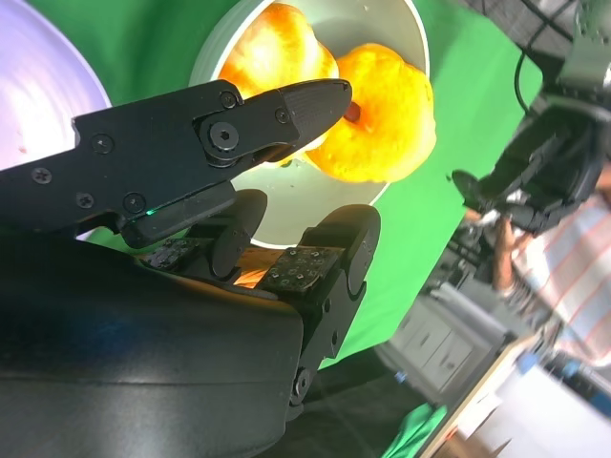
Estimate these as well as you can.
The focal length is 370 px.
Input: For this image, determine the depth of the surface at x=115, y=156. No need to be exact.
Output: 7 centimetres, roughly.
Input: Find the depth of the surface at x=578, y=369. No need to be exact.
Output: 251 centimetres, roughly.
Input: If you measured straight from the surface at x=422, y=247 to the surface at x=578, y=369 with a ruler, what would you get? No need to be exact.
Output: Around 263 centimetres, point to point.
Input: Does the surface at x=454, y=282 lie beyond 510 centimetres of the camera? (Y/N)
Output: N
